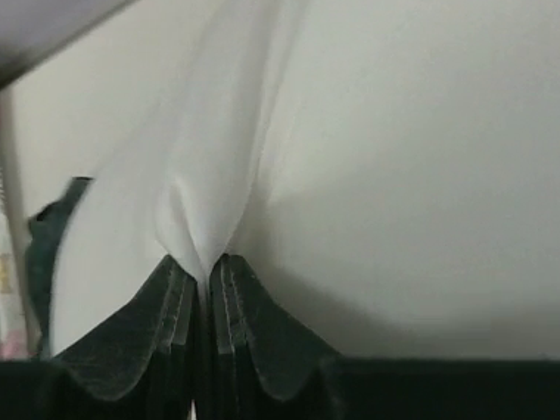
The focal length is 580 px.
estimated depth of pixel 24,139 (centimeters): 71.4
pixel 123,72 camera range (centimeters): 61.9
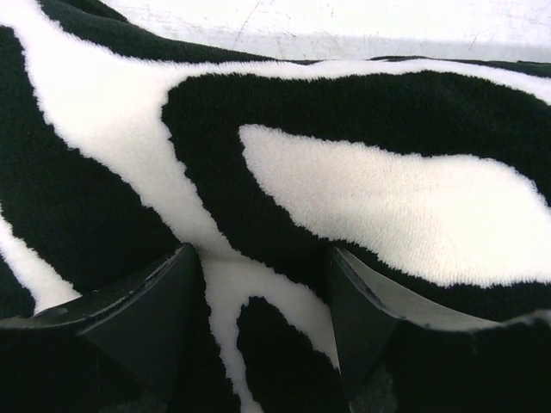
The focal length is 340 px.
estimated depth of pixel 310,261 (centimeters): 14.8
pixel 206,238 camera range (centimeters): 14.4
